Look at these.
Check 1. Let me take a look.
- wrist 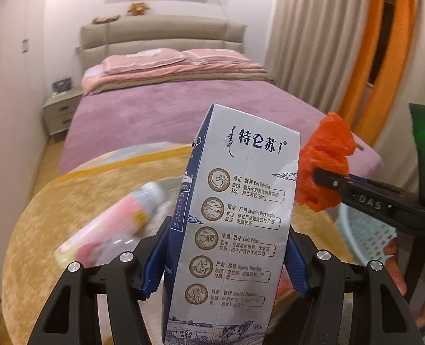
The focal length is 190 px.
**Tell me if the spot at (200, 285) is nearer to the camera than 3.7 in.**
Yes

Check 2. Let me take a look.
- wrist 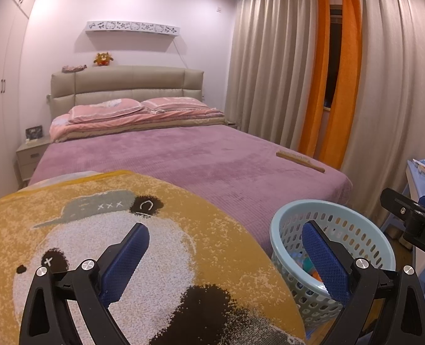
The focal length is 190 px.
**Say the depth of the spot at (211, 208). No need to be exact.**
12 in

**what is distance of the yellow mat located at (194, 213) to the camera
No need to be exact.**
11 in

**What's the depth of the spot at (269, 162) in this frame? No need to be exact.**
43 in

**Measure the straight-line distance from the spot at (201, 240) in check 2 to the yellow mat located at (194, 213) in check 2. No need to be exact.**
2 in

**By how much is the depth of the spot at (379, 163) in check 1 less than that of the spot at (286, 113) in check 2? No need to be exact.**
42 in

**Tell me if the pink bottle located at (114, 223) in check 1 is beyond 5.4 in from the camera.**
Yes

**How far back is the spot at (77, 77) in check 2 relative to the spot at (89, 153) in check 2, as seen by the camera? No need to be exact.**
19 in

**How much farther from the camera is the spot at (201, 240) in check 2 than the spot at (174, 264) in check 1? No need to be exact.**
7 in

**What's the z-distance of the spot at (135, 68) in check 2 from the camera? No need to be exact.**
73 in

